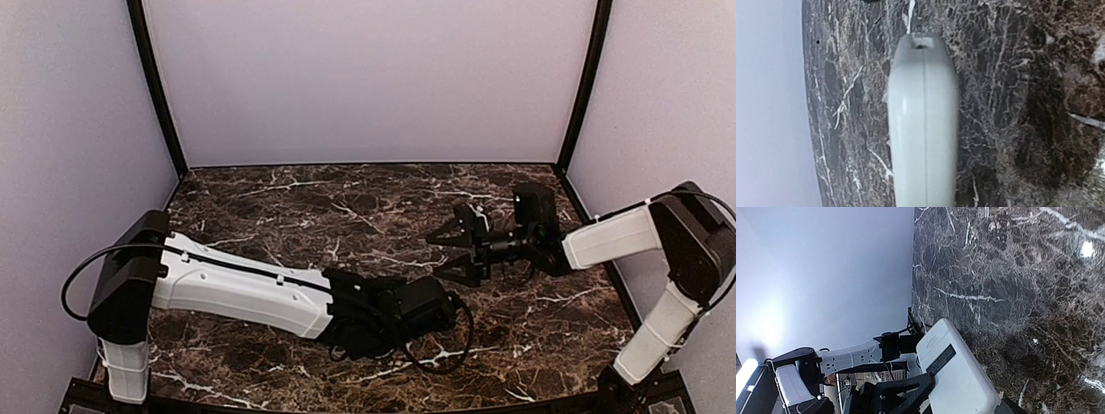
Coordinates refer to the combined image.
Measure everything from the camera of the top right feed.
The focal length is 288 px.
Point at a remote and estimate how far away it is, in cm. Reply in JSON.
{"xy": [922, 146], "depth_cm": 6.4}
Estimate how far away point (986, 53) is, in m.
0.184
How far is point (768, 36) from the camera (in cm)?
53.2
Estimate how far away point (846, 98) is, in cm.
38.7
